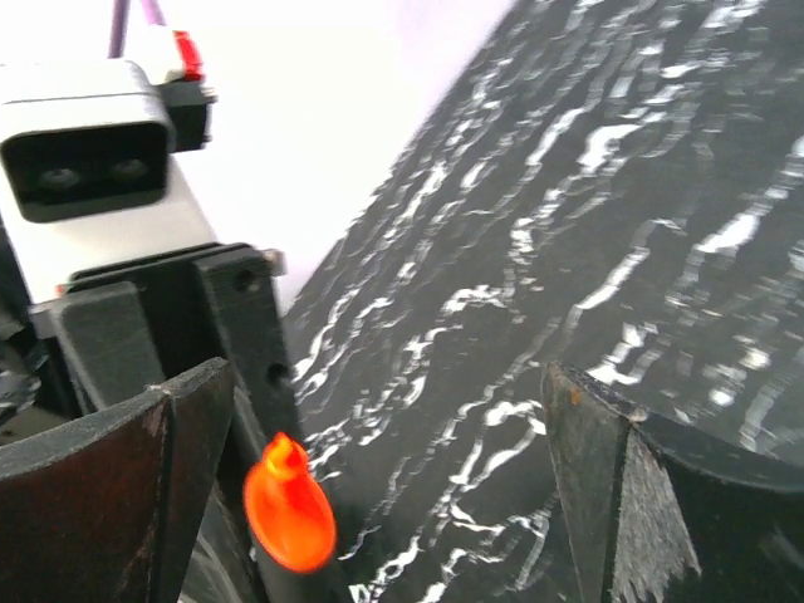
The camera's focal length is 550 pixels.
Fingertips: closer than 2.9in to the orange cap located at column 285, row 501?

Yes

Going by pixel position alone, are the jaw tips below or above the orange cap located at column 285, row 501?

Above

